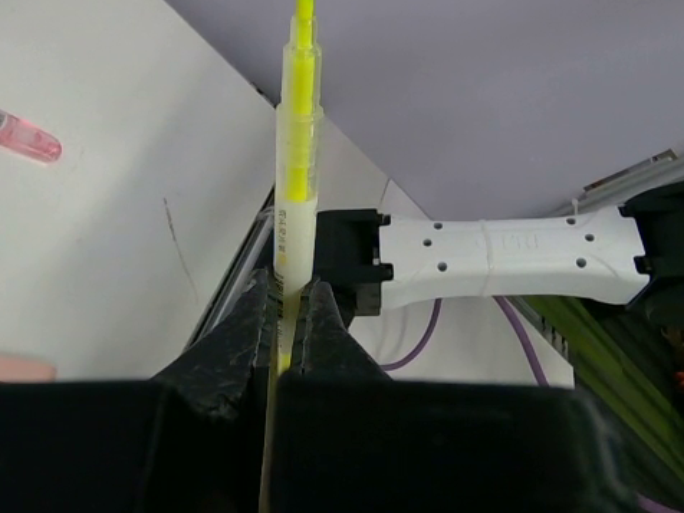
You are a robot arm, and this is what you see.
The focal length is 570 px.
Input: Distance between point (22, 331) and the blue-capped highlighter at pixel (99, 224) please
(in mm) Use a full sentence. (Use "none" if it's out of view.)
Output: none
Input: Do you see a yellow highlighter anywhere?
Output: yes
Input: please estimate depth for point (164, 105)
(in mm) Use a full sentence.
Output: Seen from the camera, point (164, 105) lies at a depth of 542 millimetres.
